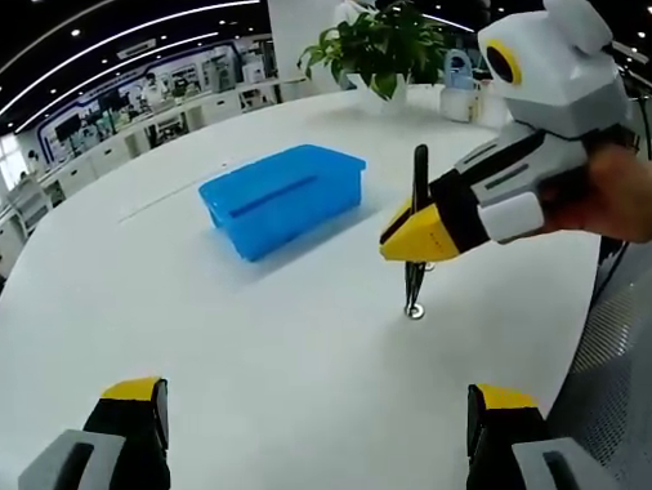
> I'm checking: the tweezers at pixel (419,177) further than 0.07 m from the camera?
Yep
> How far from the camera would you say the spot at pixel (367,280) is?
23.1 cm
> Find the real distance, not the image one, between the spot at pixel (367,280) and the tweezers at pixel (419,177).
11.2 cm
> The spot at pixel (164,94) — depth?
355.5 cm
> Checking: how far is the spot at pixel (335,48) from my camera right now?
56.7 cm
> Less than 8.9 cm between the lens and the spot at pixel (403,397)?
Nope
